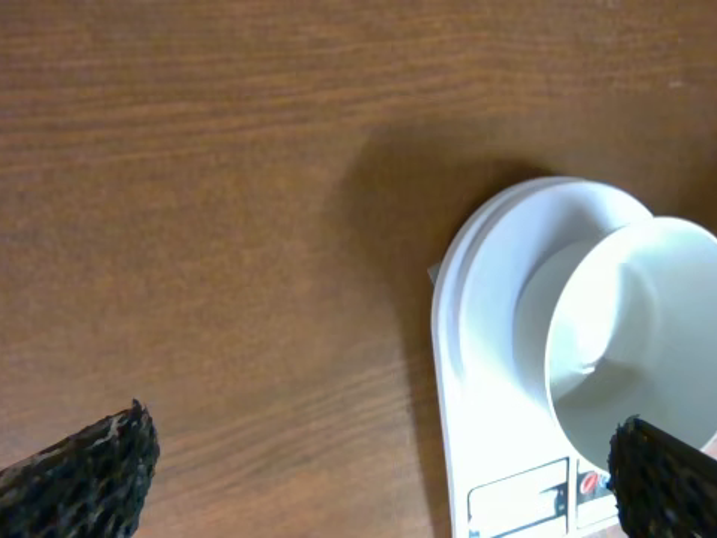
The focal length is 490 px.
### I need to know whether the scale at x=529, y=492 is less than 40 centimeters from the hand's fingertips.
Yes

